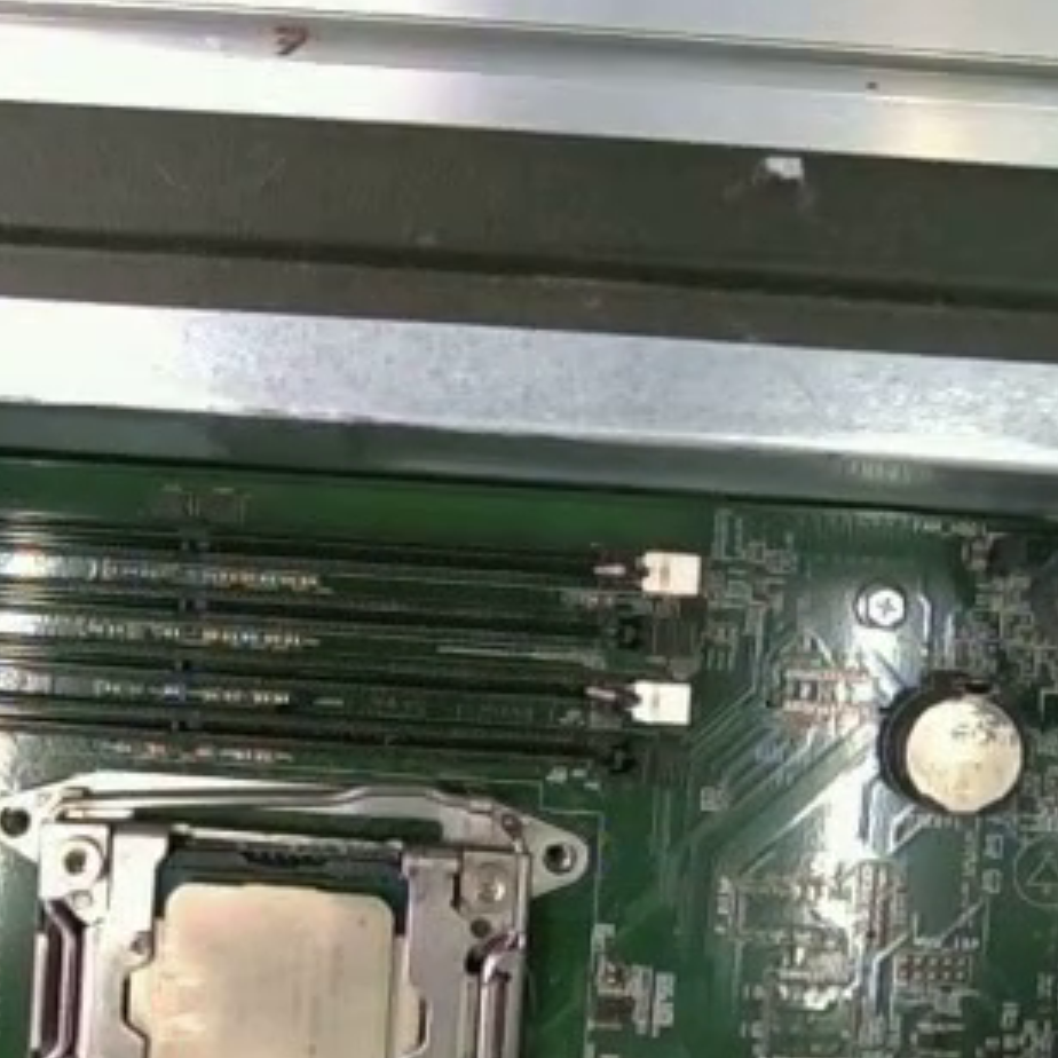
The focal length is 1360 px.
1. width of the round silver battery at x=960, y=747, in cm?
2.4 centimeters
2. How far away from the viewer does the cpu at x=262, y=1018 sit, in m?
Estimated at 0.232 meters.
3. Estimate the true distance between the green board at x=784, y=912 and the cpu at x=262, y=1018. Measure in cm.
Around 9.3 centimeters.
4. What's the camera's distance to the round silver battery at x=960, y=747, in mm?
Looks like 232 millimeters.
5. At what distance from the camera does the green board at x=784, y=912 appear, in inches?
Close to 9.4 inches.
